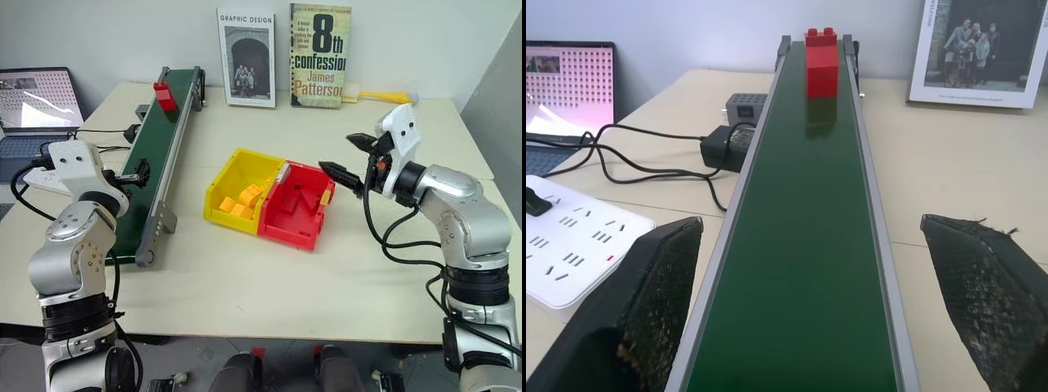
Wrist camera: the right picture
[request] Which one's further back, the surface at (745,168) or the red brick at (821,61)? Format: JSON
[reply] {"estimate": "red brick at (821,61)"}
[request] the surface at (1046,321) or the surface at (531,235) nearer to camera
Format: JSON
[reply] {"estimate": "surface at (1046,321)"}
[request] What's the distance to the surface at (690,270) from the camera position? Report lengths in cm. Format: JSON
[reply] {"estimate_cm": 9.0}
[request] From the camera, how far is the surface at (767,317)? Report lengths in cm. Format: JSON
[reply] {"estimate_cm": 14.0}
